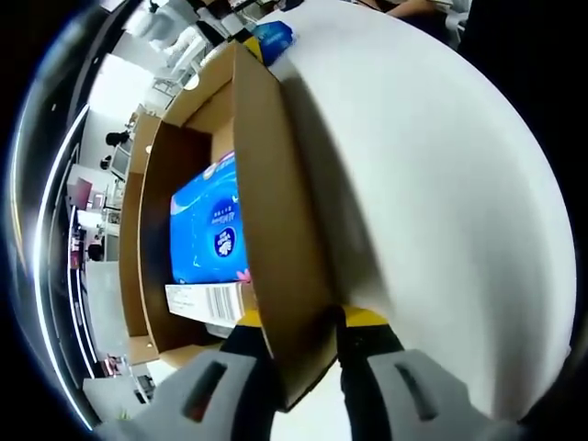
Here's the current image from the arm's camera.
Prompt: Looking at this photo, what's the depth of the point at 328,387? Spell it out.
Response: fifteen centimetres

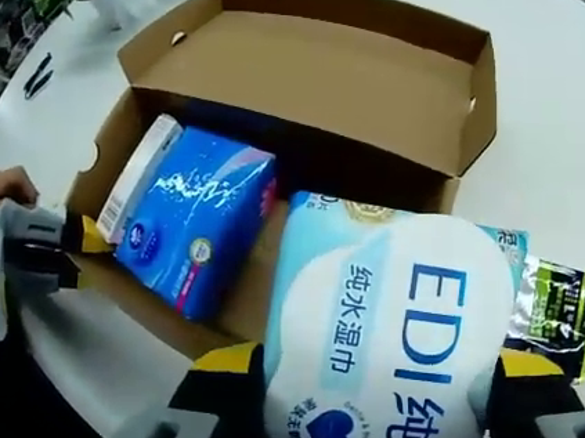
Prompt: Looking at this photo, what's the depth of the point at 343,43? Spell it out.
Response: twenty-two centimetres

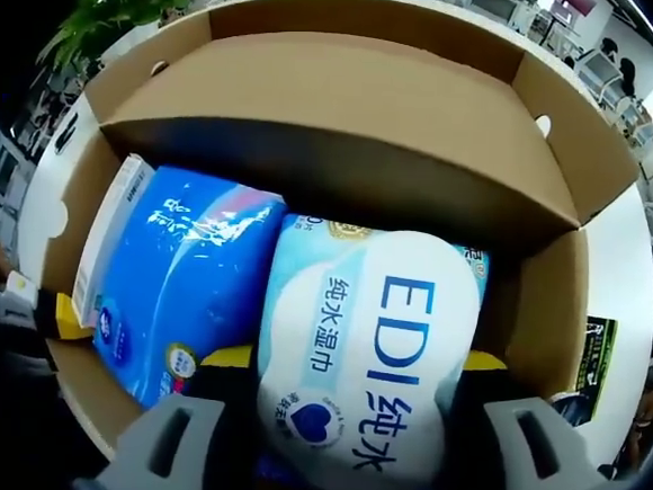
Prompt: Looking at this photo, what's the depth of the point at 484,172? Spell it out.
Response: six centimetres

